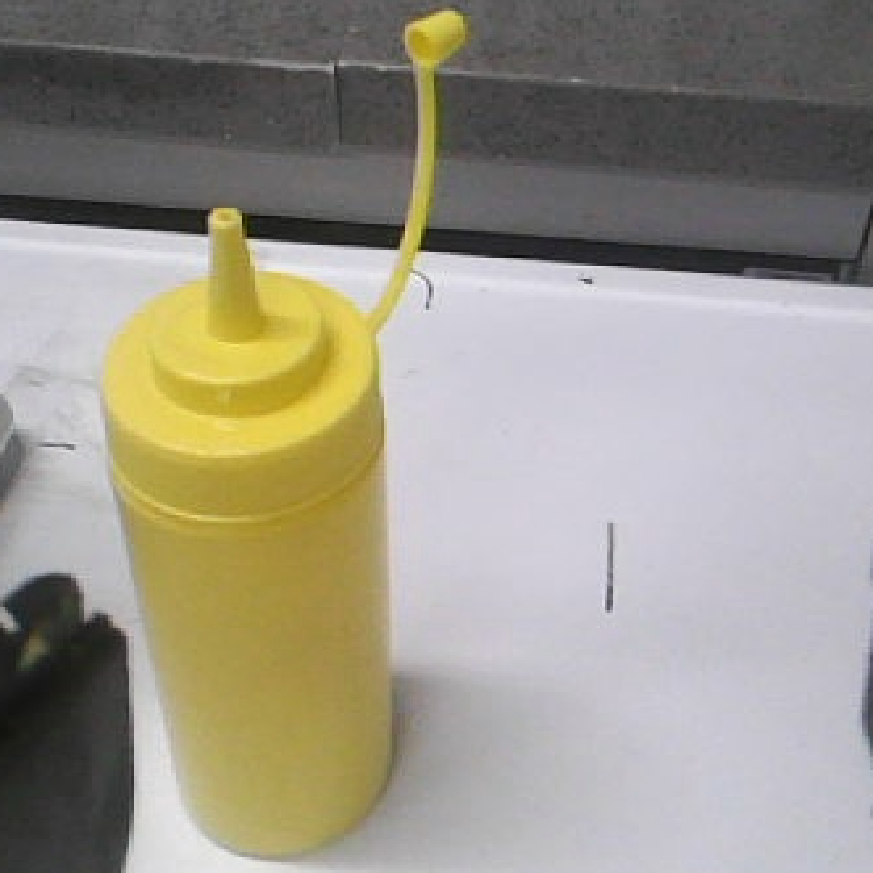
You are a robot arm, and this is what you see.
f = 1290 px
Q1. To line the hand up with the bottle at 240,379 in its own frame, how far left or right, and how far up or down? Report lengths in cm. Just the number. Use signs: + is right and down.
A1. -5, 4

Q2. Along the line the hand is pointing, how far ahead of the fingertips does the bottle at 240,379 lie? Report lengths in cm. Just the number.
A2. 14

